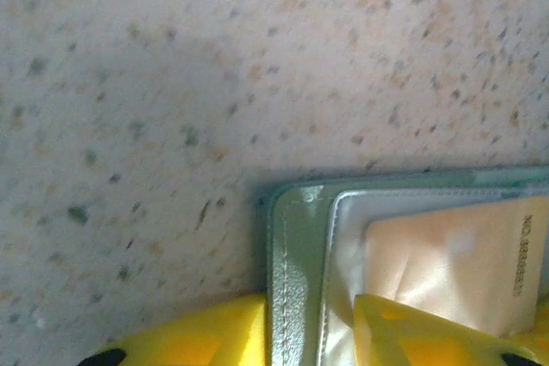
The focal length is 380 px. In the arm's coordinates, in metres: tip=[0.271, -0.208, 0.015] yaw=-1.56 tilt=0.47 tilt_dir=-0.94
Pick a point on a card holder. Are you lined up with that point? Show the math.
Card holder: pixel (293, 253)
Where the gripper would land: (311, 311)
Offset right in the image: about -0.005 m
Offset up in the image: about 0.016 m
Image right, in the arm's axes = (cos(yaw), sin(yaw)) = (cos(-1.56), sin(-1.56)) = (0.011, -1.000)
Image up, in the arm's axes = (-sin(yaw), cos(yaw)) = (1.000, 0.011)
Move = offset right * image right + offset up * image up = -0.005 * (0.011, -1.000) + 0.016 * (1.000, 0.011) = (0.016, 0.005) m
Goal = tip + move = (0.271, -0.208) + (0.016, 0.005) = (0.287, -0.203) m
Distance to move = sqrt(0.016^2 + 0.005^2) = 0.017 m
Lined up (within 0.02 m)? 0.017 < 0.02, so yes
